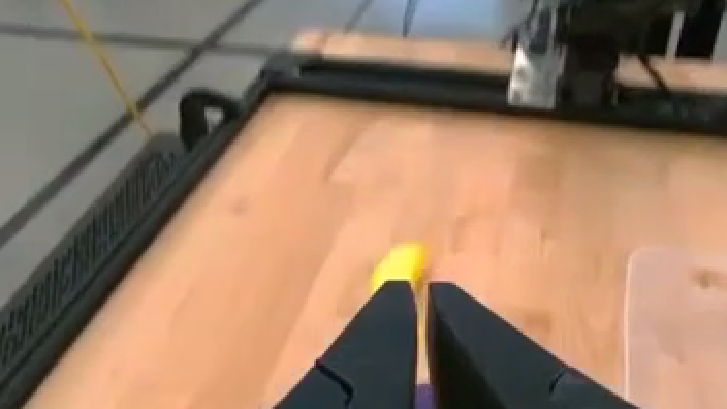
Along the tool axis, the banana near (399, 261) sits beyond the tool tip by 38 centimeters.
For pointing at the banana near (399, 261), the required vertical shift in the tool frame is down.
